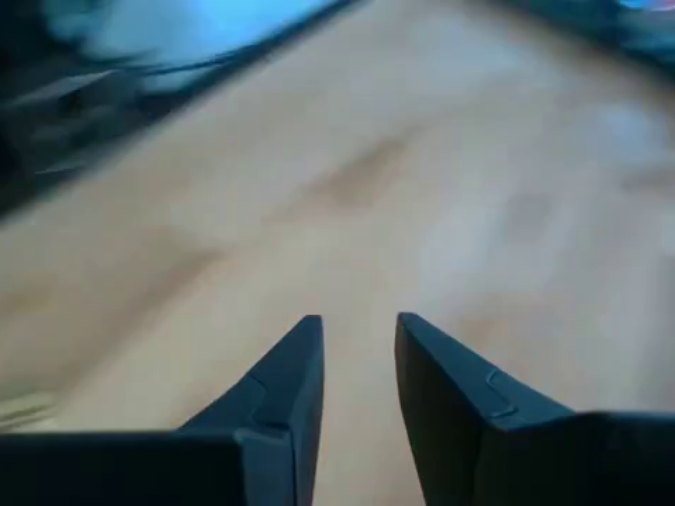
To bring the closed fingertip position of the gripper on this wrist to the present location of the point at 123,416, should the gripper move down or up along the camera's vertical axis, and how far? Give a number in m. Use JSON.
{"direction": "down", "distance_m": 0.048}

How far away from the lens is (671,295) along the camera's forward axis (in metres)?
0.29

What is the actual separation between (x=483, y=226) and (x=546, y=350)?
8.3cm

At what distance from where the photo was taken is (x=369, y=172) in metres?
0.30

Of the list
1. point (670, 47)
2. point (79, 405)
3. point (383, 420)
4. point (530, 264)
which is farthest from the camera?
point (670, 47)

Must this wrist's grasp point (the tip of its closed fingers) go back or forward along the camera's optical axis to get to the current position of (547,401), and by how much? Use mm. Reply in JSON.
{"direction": "back", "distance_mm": 44}

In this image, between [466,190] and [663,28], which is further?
[663,28]

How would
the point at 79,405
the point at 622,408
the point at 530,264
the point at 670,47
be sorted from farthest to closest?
the point at 670,47 > the point at 530,264 > the point at 622,408 > the point at 79,405

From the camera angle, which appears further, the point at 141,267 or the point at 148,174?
the point at 148,174

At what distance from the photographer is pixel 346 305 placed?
23.4 cm

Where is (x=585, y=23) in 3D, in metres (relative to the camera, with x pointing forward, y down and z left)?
(0.470, -0.232, -0.249)

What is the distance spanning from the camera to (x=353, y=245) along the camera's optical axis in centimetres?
25.9

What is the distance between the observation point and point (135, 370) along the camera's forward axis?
19.2 cm

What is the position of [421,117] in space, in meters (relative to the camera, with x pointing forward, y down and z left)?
(0.347, -0.102, -0.062)

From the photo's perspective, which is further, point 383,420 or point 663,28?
point 663,28

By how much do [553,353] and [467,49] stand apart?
0.30m

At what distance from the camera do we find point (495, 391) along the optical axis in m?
0.07

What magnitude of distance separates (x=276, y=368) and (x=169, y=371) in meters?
0.14

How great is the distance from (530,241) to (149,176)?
234mm

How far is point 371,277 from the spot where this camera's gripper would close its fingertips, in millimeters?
139

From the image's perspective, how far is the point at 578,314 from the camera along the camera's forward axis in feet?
0.87

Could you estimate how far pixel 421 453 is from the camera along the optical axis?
8.5 cm

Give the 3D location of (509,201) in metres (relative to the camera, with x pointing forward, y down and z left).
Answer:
(0.310, -0.034, -0.114)

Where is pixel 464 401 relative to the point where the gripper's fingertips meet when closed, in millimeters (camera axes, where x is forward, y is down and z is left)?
(-44, 2, -13)

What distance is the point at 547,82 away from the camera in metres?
0.42

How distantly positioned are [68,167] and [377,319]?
192 millimetres

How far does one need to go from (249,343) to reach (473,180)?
0.19 m
